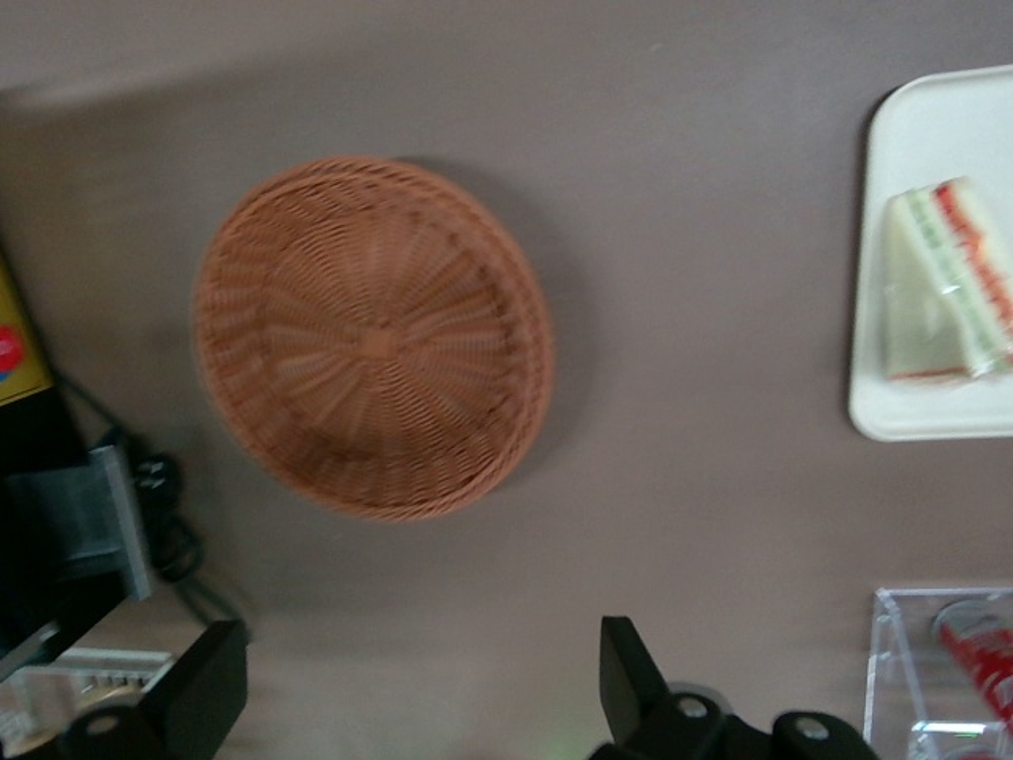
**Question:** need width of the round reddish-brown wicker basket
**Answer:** about 28.8 cm

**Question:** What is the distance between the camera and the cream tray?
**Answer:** about 48.6 cm

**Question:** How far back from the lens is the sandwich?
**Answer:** about 44.5 cm

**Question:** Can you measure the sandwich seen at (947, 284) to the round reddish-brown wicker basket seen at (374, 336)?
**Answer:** about 44.2 cm

